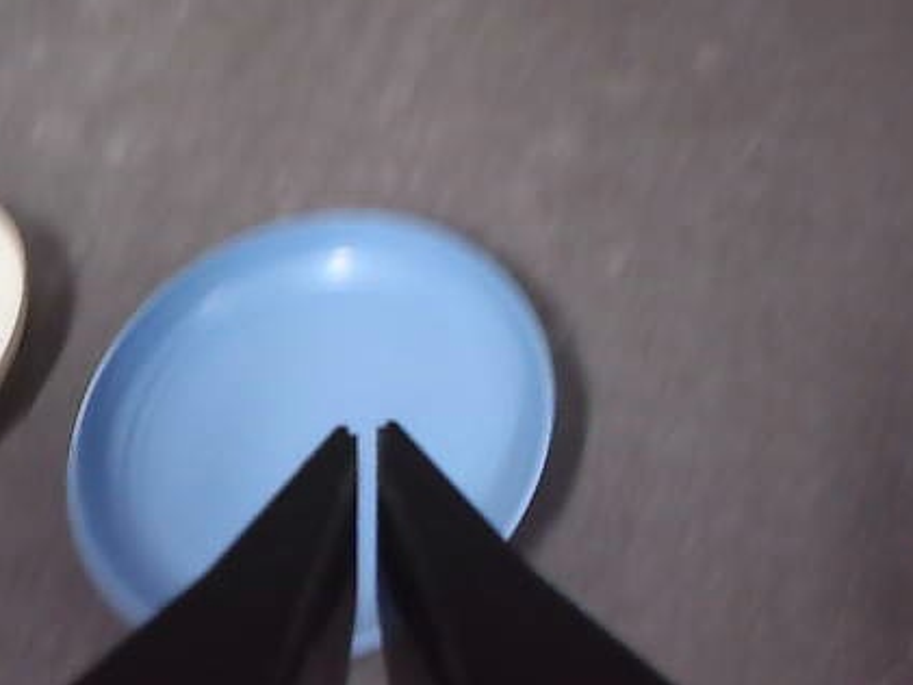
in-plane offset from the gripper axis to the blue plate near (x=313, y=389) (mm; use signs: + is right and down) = -21, 148
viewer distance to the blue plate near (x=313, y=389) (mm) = 421
